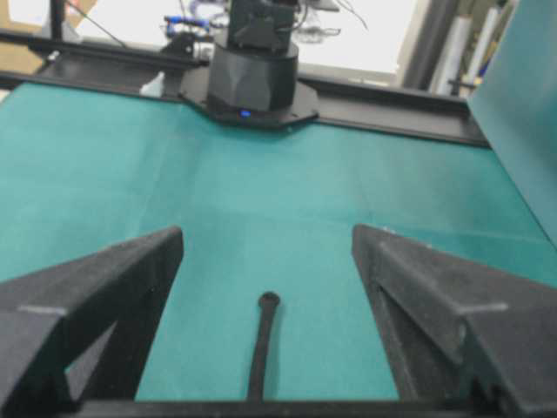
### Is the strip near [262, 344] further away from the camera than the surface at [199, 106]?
nope

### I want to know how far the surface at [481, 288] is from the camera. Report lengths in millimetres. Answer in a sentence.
Relative to the camera, the surface at [481, 288] sits at a depth of 92 mm.

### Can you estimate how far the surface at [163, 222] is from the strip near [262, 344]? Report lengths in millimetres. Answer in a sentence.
A straight line from the strip near [262, 344] to the surface at [163, 222] would be 182 mm long.

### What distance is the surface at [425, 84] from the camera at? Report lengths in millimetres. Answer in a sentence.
The surface at [425, 84] is at a depth of 3238 mm.

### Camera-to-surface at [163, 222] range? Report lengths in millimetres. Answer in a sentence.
From the lens, the surface at [163, 222] is about 559 mm away.

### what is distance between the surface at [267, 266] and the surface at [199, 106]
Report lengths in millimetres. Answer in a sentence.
A straight line from the surface at [267, 266] to the surface at [199, 106] would be 330 mm long.

